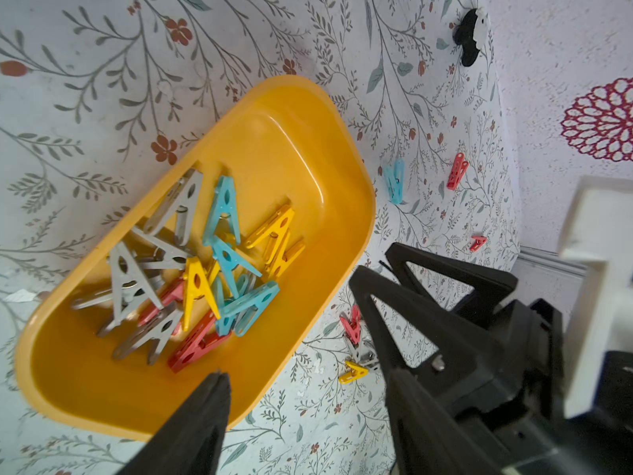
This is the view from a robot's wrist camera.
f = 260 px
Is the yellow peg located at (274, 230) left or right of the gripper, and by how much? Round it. 4 cm left, more or less.
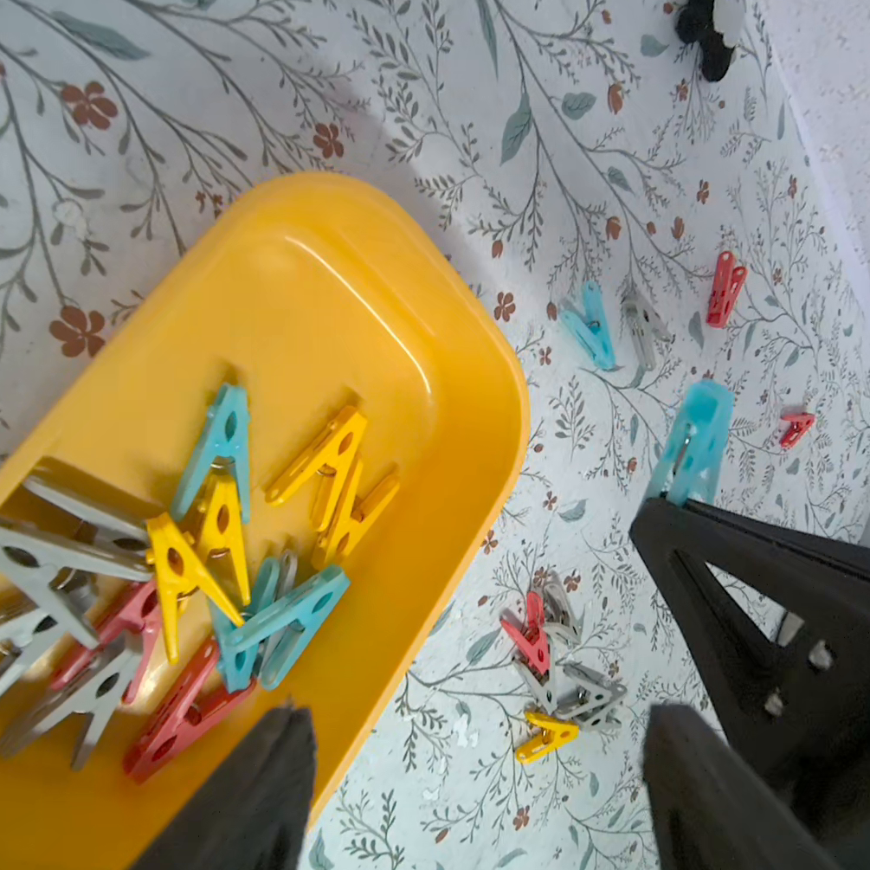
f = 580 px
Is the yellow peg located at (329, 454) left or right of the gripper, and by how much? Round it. 7 cm left, more or less.
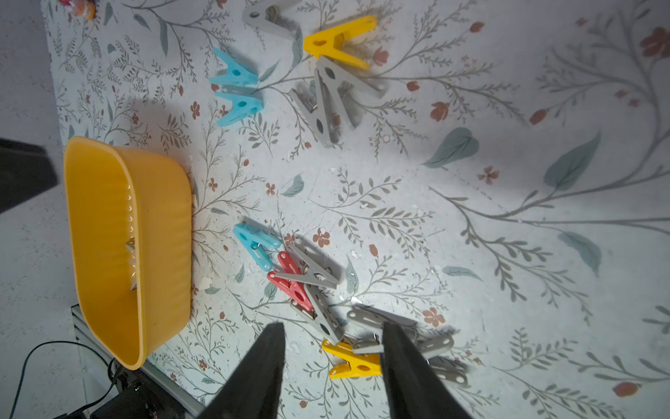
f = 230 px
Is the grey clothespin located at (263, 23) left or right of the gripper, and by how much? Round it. 6 cm left, more or less.
